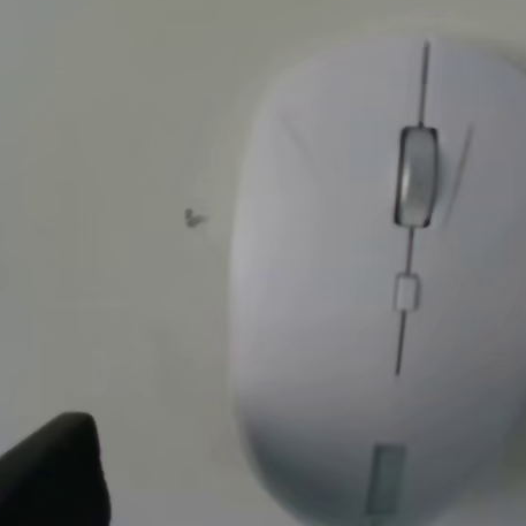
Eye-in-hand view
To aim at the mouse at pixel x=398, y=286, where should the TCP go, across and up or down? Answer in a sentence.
The offset is 5mm right and 20mm up.
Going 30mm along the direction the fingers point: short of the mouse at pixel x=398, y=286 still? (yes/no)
no
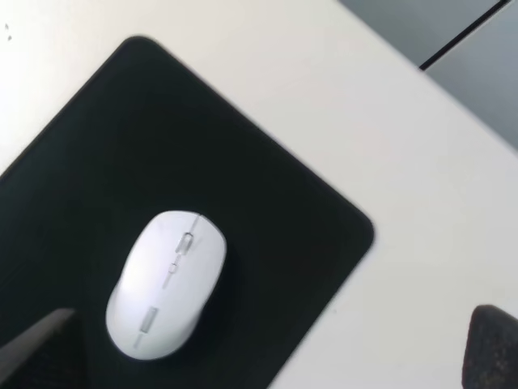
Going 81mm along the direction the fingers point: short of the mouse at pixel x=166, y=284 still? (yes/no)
yes
